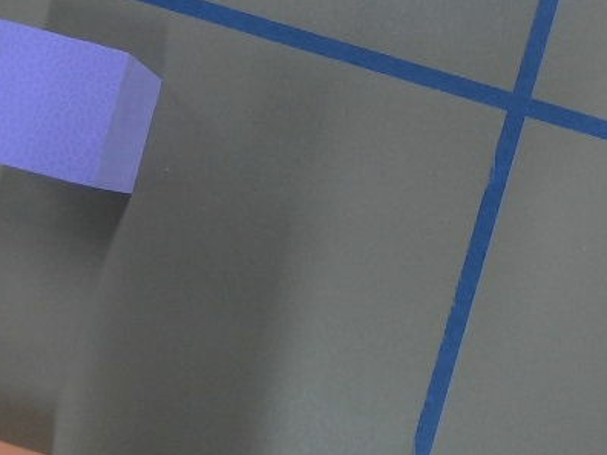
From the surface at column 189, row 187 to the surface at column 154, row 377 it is 98 mm.
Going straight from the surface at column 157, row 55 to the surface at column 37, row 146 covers 88 mm.
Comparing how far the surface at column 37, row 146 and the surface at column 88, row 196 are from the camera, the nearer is the surface at column 37, row 146.
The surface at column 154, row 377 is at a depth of 373 mm.
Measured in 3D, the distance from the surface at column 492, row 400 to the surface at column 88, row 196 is 233 mm.
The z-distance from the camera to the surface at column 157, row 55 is 370 mm.
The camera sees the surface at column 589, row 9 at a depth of 360 mm.
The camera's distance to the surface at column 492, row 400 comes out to 366 mm.
